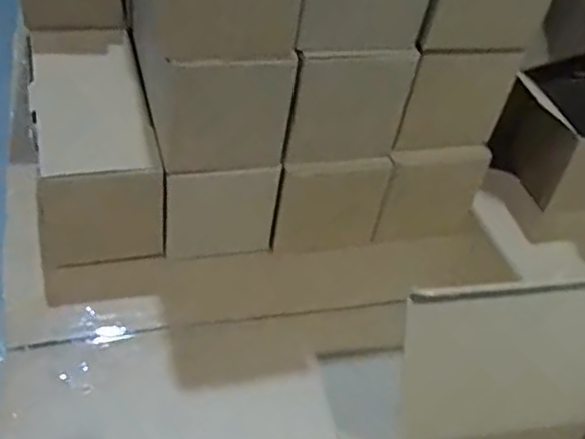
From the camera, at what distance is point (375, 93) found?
0.522m

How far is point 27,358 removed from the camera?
49.1cm

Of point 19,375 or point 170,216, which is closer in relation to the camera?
point 19,375

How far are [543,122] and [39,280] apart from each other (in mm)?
500

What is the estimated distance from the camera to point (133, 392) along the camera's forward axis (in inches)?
18.78

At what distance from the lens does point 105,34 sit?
643 mm

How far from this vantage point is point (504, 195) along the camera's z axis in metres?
0.705

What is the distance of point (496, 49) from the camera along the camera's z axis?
0.523m

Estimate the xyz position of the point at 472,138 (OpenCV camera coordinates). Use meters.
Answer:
(0.152, -0.069, 0.585)

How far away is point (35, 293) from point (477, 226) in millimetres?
391

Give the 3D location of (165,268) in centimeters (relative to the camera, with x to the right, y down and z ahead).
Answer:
(-11.0, 4.2, 58.5)

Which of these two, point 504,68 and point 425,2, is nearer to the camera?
point 425,2

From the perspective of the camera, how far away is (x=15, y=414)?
0.462 meters

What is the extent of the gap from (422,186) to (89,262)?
291 millimetres

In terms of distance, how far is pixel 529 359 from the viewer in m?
0.548

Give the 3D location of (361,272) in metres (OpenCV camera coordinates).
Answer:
(0.064, 0.050, 0.637)

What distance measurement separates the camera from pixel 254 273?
614mm

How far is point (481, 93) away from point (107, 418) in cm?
37.7

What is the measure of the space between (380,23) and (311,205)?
16.5cm

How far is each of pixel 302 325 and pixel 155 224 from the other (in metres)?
0.144
